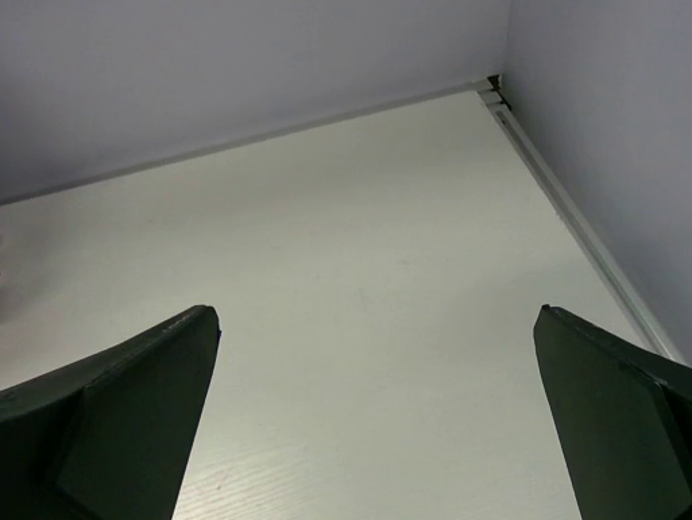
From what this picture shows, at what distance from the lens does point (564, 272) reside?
51.9 centimetres

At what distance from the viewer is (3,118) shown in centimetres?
62.0

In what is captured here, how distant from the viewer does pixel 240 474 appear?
1.460 feet

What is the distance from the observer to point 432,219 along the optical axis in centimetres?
58.0

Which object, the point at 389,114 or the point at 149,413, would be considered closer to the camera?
the point at 149,413

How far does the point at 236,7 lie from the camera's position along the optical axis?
578 mm

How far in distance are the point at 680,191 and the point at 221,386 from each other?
440mm

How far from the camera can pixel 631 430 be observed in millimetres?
93

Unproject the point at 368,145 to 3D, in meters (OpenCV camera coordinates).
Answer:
(0.029, -0.144, 0.663)

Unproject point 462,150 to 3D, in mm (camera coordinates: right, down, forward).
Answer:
(141, -133, 637)

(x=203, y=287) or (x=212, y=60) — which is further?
(x=212, y=60)

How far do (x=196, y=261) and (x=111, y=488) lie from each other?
19.81 inches

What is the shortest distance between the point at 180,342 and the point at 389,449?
13.75 inches

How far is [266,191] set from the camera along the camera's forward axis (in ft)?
2.09

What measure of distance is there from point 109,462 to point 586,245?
1.775 feet

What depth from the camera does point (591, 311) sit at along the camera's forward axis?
49.0cm

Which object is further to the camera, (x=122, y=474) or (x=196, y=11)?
(x=196, y=11)

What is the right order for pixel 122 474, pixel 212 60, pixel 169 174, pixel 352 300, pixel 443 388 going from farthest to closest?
pixel 169 174 > pixel 212 60 > pixel 352 300 > pixel 443 388 > pixel 122 474

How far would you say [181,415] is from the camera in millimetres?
129

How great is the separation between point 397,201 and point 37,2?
41.8 centimetres

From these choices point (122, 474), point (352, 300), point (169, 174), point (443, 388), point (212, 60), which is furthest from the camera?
point (169, 174)

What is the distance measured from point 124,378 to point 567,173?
1.985 feet

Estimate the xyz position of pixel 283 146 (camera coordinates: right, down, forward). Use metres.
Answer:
(-0.079, -0.145, 0.680)
